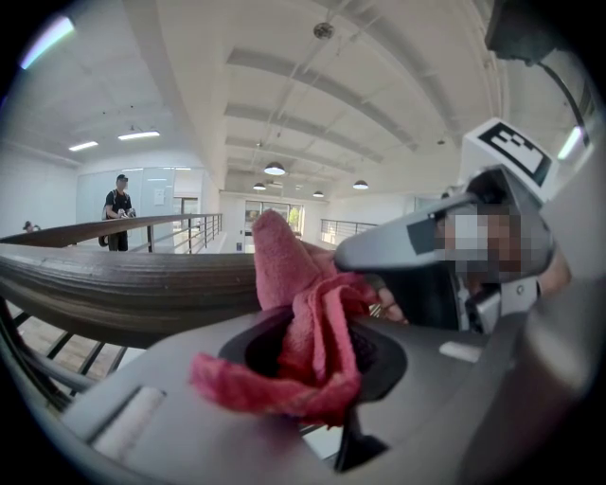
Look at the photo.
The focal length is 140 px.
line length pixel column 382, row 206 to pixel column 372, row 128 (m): 2.92
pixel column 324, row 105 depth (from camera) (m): 2.55
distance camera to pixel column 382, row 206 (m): 5.11
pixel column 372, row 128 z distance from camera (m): 3.11
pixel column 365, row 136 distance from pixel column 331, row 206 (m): 4.36
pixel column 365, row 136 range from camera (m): 3.60
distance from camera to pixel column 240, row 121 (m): 2.95
